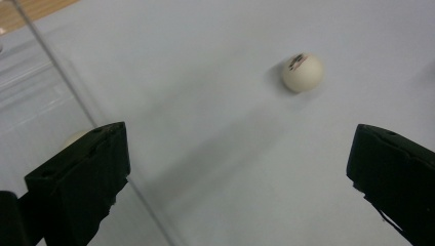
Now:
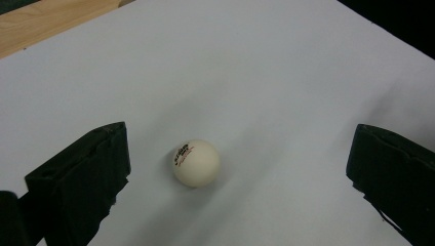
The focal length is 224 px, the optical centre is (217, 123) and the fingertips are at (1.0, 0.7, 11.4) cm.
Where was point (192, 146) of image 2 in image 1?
[306, 55]
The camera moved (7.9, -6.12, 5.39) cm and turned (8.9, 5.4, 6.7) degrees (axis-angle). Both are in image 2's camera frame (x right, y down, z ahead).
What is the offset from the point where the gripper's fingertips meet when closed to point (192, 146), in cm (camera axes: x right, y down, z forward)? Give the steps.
Match in image 1: (306, 55)
Lens distortion: small
Without the rotation = (306, 55) rotated by (-8.9, -5.4, -6.7) degrees = (274, 85)
Shift in x = 274 - 192 = 82 px
Pixels from centre = 274 - 217 = 57 px
Depth = (focal length * move right - pixels from centre * move ahead) / shift = (224 * 7.9 - 57 * 5.39) / 82 = (1769.6 - 307.23) / 82 = 1462.37 / 82 = 17.8 cm
Right of the camera = (x - centre x) * depth / focal length = (192 - 217) * 17.8 / 224 = -2.0 cm
Down from the camera = (y - centre y) * depth / focal length = (146 - 123) * 17.8 / 224 = 1.8 cm
From the fingertips = (right, down, depth) - fingertips = (-2.0, 1.8, 17.8) - (1.0, 0.7, 11.4) = (-3.0, 1.1, 6.4) cm
Between the fingers? no
